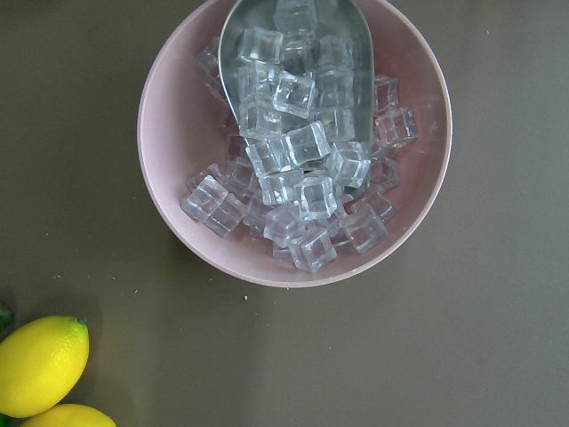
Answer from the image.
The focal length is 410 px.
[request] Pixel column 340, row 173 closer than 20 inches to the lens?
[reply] Yep.
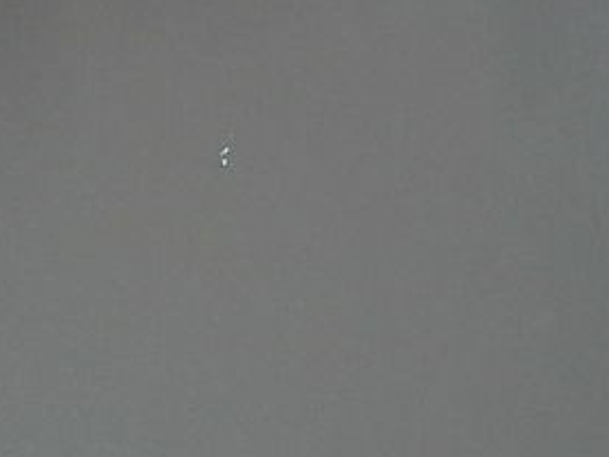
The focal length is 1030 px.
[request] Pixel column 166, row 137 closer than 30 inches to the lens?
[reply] Yep.
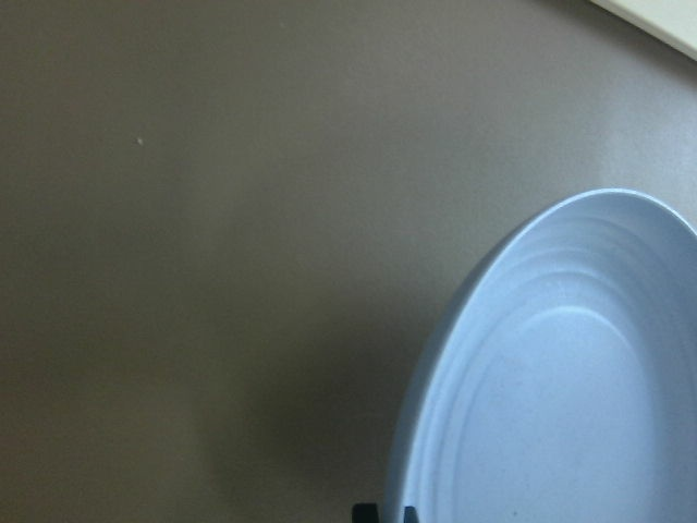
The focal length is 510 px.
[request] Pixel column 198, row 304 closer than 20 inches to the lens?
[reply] Yep.
